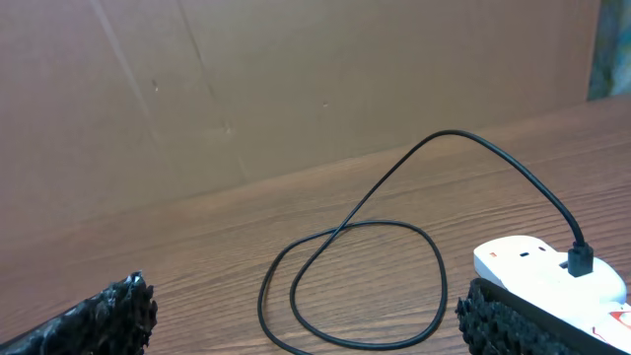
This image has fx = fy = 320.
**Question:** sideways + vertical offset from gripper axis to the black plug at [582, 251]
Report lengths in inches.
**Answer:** 7.0 inches to the right, 2.4 inches down

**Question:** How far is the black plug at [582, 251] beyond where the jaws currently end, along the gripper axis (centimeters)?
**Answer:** around 10.0 centimeters

